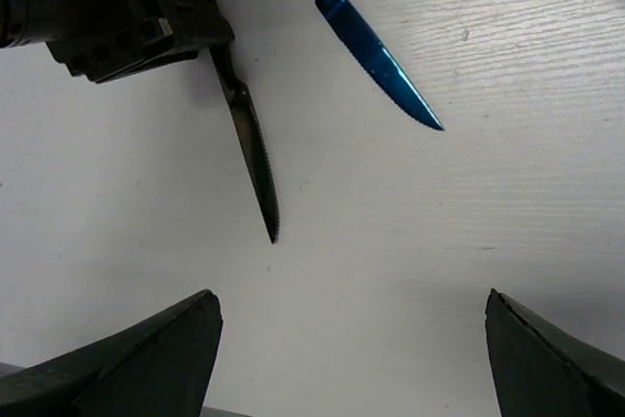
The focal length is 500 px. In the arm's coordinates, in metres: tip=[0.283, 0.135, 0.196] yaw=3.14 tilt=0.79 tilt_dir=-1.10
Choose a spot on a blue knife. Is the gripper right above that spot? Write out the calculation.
Blue knife: at (352, 30)
Where the gripper would land: (490, 220)
Offset right in the picture ≈ -0.092 m
Offset up in the picture ≈ 0.117 m
Picture right, in the arm's axes = (cos(yaw), sin(yaw)) = (cos(3.14), sin(3.14)) = (-1.000, 0.002)
Picture up, in the arm's axes = (-sin(yaw), cos(yaw)) = (-0.002, -1.000)
Move = offset right × picture right + offset up × picture up = -0.092 × (-1.000, 0.002) + 0.117 × (-0.002, -1.000) = (0.092, -0.117) m
Goal = tip + move = (0.283, 0.135) + (0.092, -0.117) = (0.375, 0.018) m
Distance to move = √(0.092² + (-0.117)²) = 0.149 m
Lined up (within 0.02 m)? 0.149 ≥ 0.02, so no
